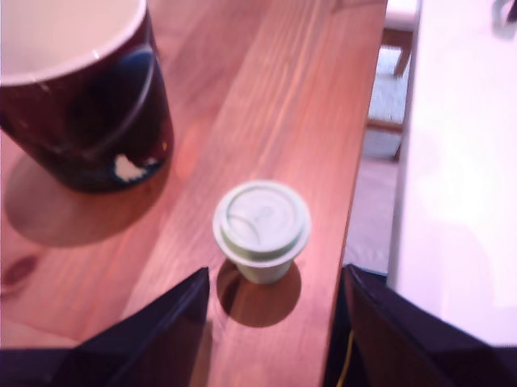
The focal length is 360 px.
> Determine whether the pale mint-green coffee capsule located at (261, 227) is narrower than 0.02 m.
no
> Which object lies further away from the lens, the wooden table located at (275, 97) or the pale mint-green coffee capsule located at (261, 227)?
the wooden table
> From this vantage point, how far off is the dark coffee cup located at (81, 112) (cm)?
13.8 cm
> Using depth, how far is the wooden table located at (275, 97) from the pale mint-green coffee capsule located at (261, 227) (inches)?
4.7 in
